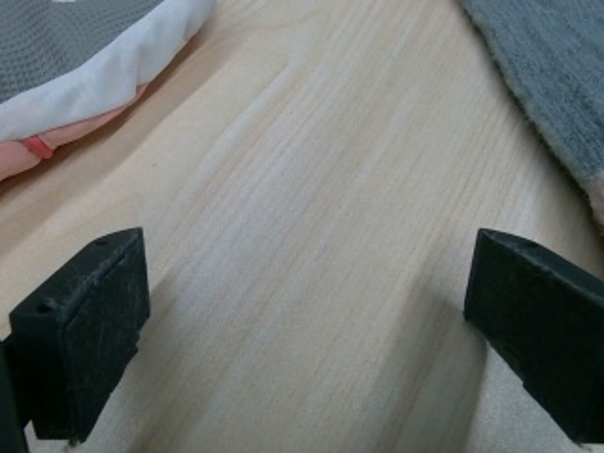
Q1. Looking at this photo, is the spot at pixel (331, 355) farther from the camera than the spot at pixel (202, 163)?
A1. no

Q2. Does the spot at pixel (499, 310) lie beyond 200 mm of the camera?
A2. no

Q3. What is the distance between the spot at pixel (202, 163) and the spot at pixel (331, 355), measured point to point? No need to be exact.
A3. roughly 67 mm

Q4. What distance is there between the spot at pixel (518, 363) and the spot at pixel (476, 116)? No need to be exact.
A4. roughly 87 mm

